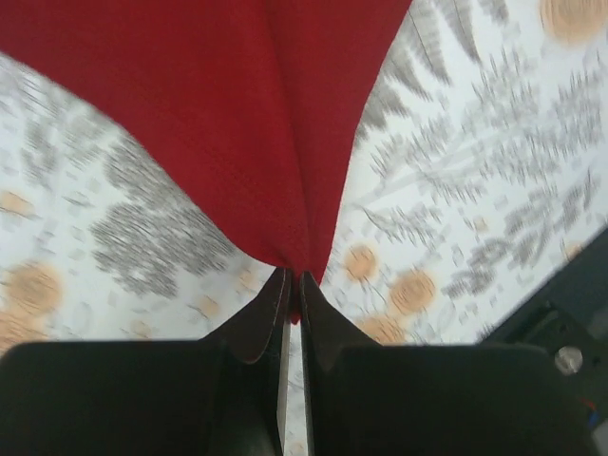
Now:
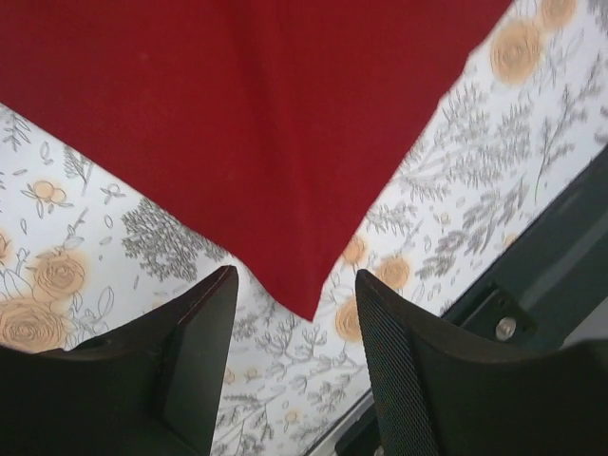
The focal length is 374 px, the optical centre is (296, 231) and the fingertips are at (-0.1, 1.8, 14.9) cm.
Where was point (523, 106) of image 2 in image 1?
[591, 73]
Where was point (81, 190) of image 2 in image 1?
[45, 200]
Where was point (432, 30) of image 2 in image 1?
out of view
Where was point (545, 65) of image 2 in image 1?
out of view
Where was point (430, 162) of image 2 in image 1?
[458, 154]
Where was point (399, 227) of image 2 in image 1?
[418, 235]
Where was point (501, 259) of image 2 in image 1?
[560, 276]
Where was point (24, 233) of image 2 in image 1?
out of view
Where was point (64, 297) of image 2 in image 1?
[39, 313]
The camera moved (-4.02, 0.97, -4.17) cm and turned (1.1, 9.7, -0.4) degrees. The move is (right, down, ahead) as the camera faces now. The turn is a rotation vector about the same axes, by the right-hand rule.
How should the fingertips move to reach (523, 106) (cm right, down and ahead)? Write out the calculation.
Same point in image 1: (591, 73)
Lens distortion: small
With the camera's turn undone = (591, 73) rotated by (-1.1, -9.7, 0.4) degrees = (499, 99)
Parallax in x = 499 - 523 = -24 px
Pixels from centre = 499 - 296 = 203 px
Depth = (focal length · move right - pixels from centre · move ahead) / parallax = (374 · (-4.02) - 203 · (-4.17)) / (-24) = (-1503.48 - (-846.51)) / (-24) = -656.97 / (-24) = 27.4 cm
Right of the camera ≈ 16.9 cm
Down from the camera ≈ -9.3 cm
From the fingertips = (right, down, depth) - fingertips = (16.9, -9.3, 27.4) - (-0.1, 1.8, 14.9) = (17.0, -11.1, 12.5) cm
Between the fingers? no
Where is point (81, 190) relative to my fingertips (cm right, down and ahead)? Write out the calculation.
Same point in image 1: (45, 200)
Lens distortion: small
With the camera's turn undone = (45, 200) rotated by (-1.1, -9.7, 0.4) degrees = (-59, 201)
Parallax in x = -59 - 81 = -140 px
Pixels from centre = -59 - 296 = -355 px
Depth = (focal length · move right - pixels from centre · move ahead) / parallax = (374 · (-4.02) - (-355) · (-4.17)) / (-140) = (-1503.48 - 1480.35) / (-140) = -2983.83 / (-140) = 21.3 cm
Right of the camera ≈ -12.4 cm
Down from the camera ≈ -2.4 cm
From the fingertips = (right, down, depth) - fingertips = (-12.4, -2.4, 21.3) - (-0.1, 1.8, 14.9) = (-12.3, -4.2, 6.4) cm
Between the fingers? no
